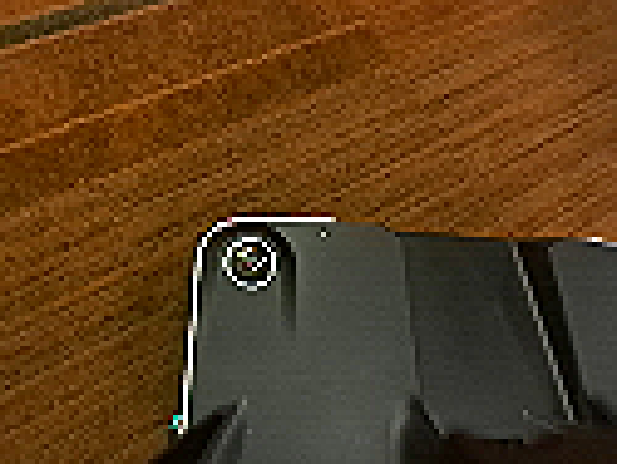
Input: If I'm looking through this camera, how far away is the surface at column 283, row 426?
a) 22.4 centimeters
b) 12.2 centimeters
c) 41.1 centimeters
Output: c) 41.1 centimeters
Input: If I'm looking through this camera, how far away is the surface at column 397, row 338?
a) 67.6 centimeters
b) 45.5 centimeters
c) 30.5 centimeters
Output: b) 45.5 centimeters
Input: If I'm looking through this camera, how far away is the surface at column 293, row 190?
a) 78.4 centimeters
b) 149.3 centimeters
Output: a) 78.4 centimeters
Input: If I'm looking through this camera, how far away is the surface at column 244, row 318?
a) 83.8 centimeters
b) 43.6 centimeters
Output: b) 43.6 centimeters
